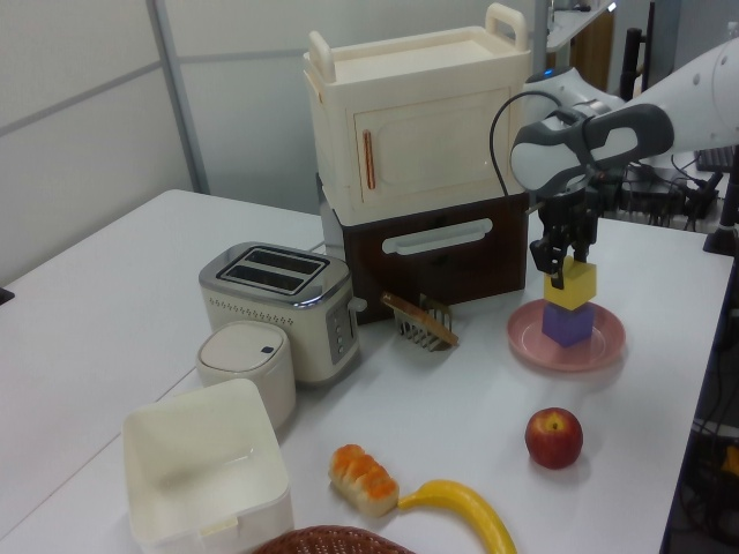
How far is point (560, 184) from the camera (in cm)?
92.5
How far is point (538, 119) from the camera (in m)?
1.020
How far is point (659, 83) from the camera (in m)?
0.783
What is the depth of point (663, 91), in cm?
76.9
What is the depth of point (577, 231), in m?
1.139
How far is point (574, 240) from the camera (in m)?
1.155
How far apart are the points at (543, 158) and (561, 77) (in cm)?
15.3
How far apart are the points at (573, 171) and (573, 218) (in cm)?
22.2
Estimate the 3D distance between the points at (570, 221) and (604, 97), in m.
0.209
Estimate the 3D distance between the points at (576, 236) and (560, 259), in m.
0.048
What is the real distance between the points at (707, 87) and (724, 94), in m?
0.027
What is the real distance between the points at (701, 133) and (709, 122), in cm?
1.6
